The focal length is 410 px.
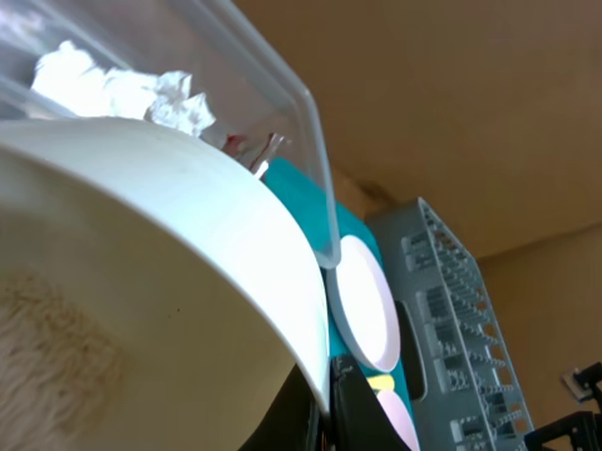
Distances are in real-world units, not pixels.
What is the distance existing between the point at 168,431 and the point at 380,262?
1.821 feet

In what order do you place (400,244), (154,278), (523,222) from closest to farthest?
(154,278) < (400,244) < (523,222)

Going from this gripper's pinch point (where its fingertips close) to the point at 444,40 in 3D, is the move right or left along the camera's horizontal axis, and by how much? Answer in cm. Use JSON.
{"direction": "right", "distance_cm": 17.4}

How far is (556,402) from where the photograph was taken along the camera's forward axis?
1018 mm

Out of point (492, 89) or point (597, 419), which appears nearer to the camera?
point (597, 419)

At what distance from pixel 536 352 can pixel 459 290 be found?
46.7 cm

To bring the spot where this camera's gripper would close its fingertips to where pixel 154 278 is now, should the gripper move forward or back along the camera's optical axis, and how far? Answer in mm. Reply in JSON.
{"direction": "forward", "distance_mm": 55}

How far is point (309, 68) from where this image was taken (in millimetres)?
521

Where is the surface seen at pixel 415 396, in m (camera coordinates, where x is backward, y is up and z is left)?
(-0.592, -0.254, -0.170)

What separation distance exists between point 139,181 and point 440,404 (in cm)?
60.5

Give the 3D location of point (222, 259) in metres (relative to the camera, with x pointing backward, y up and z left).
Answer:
(-0.078, -0.007, 0.015)

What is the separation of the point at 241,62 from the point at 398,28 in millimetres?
230

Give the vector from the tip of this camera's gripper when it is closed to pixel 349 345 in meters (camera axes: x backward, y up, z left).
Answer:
(-0.380, -0.106, -0.052)

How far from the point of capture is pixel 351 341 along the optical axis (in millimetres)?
472

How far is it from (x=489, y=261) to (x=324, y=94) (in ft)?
3.00

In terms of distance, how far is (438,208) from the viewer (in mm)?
887

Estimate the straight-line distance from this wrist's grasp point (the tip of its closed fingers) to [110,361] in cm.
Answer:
9.9

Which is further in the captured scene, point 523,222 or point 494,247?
point 494,247

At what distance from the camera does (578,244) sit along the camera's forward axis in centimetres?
112.4

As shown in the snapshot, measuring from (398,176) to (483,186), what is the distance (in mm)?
204

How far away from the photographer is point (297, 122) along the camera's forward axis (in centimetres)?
38.8

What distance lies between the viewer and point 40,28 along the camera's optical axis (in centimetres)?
28.1

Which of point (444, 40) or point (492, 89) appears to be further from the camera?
point (492, 89)

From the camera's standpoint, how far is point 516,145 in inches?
27.63

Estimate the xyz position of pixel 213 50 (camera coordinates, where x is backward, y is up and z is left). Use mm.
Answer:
(-340, 144, 71)

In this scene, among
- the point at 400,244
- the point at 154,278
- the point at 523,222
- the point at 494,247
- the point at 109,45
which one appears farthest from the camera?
the point at 494,247

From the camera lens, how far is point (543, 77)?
561 millimetres
